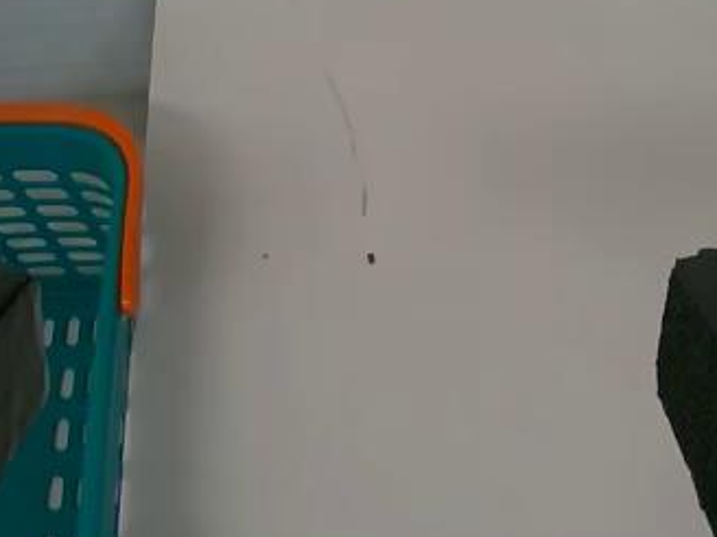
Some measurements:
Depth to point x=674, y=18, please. roughly 529 millimetres
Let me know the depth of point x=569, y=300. roughly 458 millimetres
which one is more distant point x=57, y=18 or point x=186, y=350 point x=57, y=18
